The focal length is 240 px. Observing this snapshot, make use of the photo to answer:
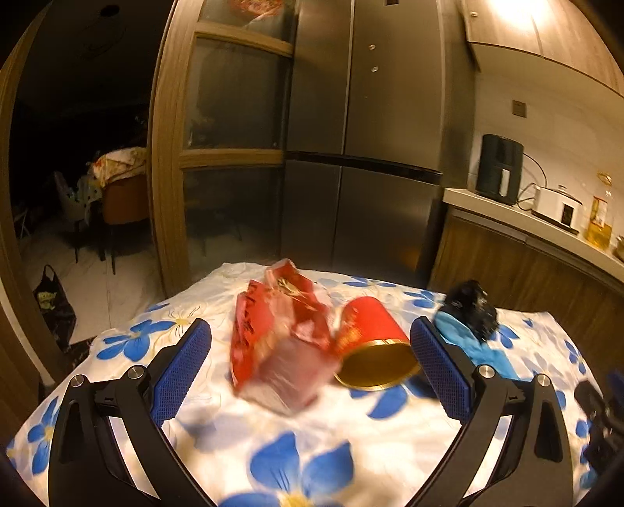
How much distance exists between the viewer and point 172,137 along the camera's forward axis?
712 mm

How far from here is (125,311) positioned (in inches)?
44.85

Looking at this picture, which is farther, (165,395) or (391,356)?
(391,356)

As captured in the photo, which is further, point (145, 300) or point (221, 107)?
point (145, 300)

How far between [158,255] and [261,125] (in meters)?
0.764

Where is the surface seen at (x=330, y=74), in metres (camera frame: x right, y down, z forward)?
(0.077, -0.715, 0.755)

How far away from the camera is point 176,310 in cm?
27.8

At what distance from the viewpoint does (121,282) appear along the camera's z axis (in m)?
1.381

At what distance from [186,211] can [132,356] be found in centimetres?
84.5

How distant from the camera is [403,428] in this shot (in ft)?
0.500

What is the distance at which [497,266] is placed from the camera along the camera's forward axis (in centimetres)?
64.2

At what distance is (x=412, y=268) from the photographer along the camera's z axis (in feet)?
2.496

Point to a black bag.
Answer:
[53, 308]

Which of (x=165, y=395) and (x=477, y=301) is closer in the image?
(x=165, y=395)

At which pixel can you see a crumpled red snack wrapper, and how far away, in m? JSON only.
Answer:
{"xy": [281, 335], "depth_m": 0.153}

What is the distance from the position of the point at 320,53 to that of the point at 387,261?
901 mm

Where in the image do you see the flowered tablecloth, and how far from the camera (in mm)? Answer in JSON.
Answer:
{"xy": [312, 437], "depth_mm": 144}

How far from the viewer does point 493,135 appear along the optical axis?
735mm

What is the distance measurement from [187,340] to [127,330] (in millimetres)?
247

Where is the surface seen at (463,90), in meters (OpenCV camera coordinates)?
(0.623, -0.672, 0.657)
